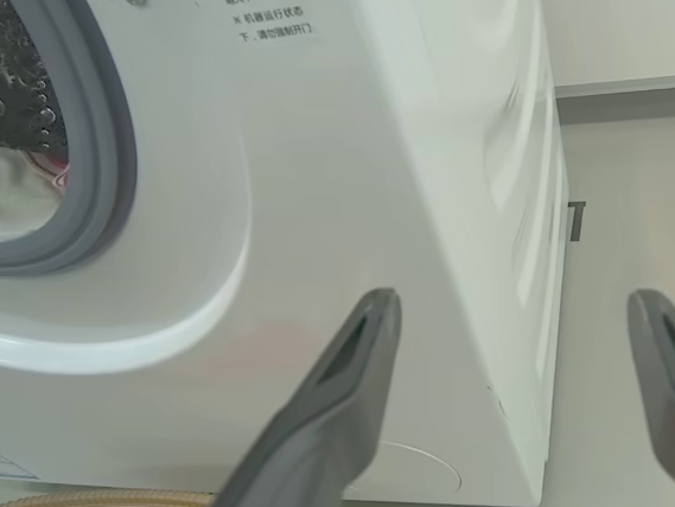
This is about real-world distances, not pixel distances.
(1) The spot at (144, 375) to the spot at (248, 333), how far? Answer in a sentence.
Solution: Going straight from the spot at (144, 375) to the spot at (248, 333) covers 11.3 centimeters.
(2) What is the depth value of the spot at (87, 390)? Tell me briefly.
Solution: The scene depth at the spot at (87, 390) is 48.8 centimeters.
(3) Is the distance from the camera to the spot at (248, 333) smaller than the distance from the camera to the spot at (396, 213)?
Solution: No.
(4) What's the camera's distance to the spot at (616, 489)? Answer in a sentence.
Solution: The camera is separated from the spot at (616, 489) by 47.6 centimeters.
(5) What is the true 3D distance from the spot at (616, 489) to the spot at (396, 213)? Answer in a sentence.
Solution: The spot at (616, 489) and the spot at (396, 213) sit about 37.5 centimeters from each other.
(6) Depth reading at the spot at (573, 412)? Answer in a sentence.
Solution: The spot at (573, 412) appears at a camera distance of 55.4 centimeters.
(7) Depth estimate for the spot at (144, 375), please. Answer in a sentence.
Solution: From the look of it, the spot at (144, 375) is 45.1 centimeters from the camera.
